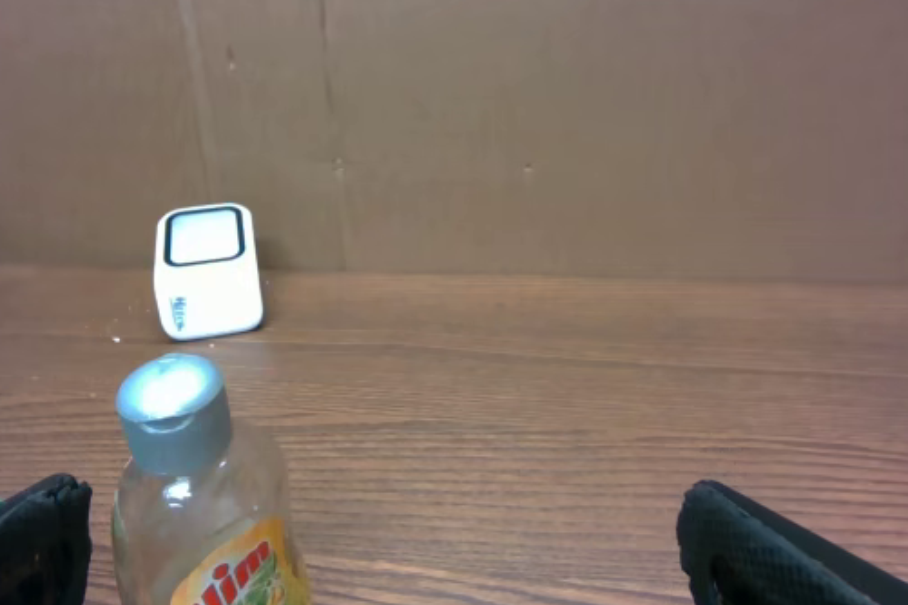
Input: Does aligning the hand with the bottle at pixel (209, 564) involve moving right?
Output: no
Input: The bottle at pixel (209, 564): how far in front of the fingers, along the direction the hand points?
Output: Still 5.8 centimetres.
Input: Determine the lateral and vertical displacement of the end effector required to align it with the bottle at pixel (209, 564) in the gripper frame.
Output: Move 5.9 centimetres left and 8.2 centimetres down.
